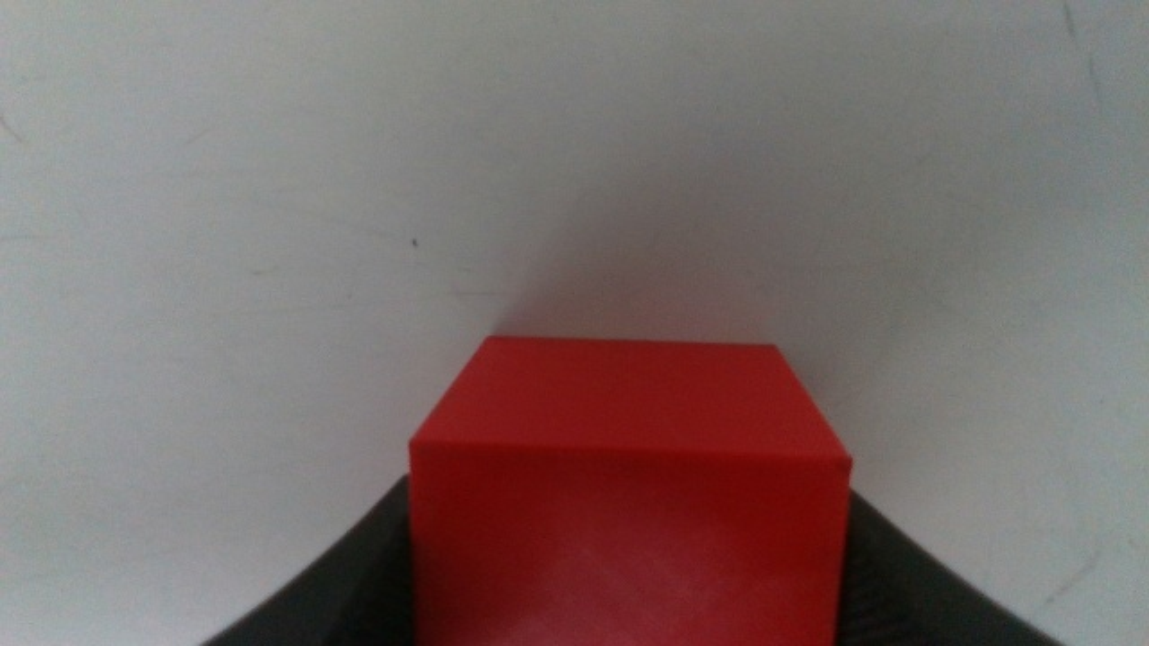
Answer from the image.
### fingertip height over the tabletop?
0.025 meters

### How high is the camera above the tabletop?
0.136 meters

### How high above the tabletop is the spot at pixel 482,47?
0.000 meters

